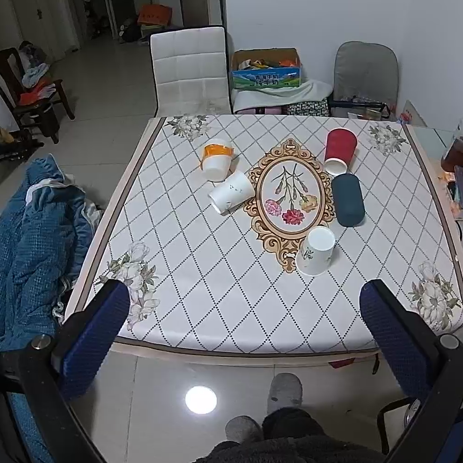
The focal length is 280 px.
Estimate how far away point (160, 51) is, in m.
1.306
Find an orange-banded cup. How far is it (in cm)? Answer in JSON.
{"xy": [217, 160], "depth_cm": 68.1}
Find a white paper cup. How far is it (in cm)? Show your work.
Pixel: (316, 250)
Endpoints: (300, 245), (331, 257)
Span in pixels = √((331 - 300)² + (257 - 245)²) = 33 px
Real span ≈ 6.2 cm
Depth = focal length · real span / span in pixels = 280 · 6.2 / 33 = 52.6 cm
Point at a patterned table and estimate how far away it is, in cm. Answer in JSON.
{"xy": [195, 254], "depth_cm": 58.8}
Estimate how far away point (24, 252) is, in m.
0.831
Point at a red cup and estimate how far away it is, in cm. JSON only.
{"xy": [339, 151], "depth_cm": 69.4}
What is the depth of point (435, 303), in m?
0.477
